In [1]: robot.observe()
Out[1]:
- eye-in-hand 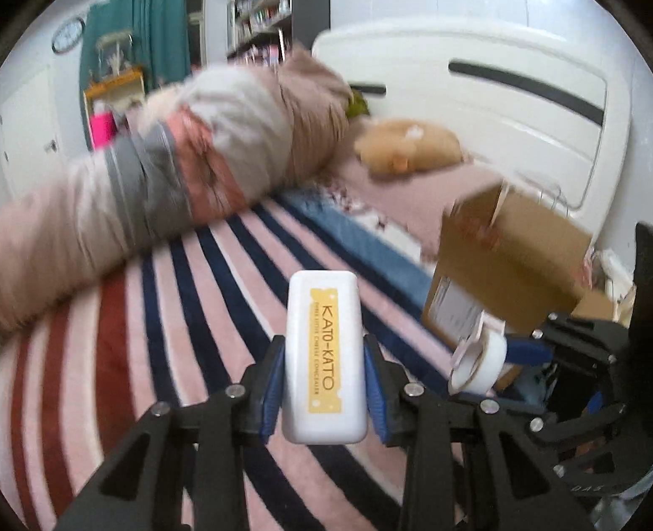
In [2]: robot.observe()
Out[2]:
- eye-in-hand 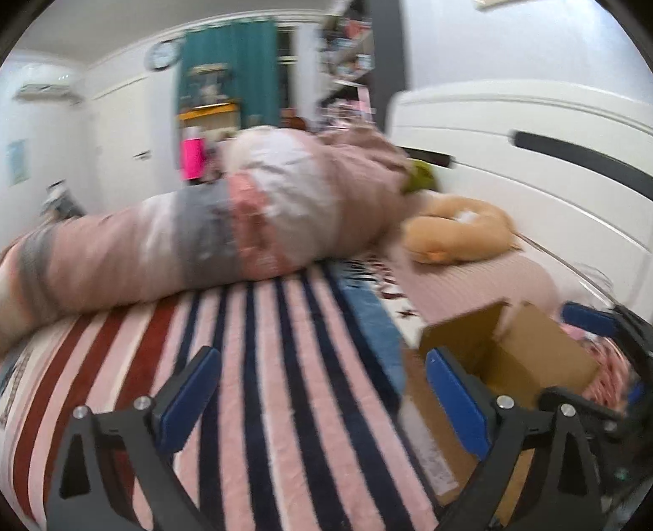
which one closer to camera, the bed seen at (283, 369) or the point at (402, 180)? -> The bed seen at (283, 369)
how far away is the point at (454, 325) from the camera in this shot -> 23.5 centimetres
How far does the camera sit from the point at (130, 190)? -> 243.8 centimetres
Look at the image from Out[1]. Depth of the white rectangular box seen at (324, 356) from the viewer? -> 10.5 centimetres
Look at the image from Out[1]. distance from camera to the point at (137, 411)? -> 20.6 centimetres
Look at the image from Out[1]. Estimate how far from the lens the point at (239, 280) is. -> 39.5 centimetres
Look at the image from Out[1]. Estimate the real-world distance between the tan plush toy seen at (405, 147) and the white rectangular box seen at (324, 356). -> 52.6 centimetres
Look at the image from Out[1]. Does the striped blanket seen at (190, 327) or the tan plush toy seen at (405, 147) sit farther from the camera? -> The tan plush toy
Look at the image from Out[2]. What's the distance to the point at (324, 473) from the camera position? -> 23.8 centimetres
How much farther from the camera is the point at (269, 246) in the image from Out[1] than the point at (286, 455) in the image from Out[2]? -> 20.7 centimetres
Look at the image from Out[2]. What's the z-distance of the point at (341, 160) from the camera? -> 60.1 centimetres
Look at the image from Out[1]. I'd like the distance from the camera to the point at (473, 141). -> 65.1 centimetres
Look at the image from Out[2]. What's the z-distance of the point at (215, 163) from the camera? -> 230.5 centimetres
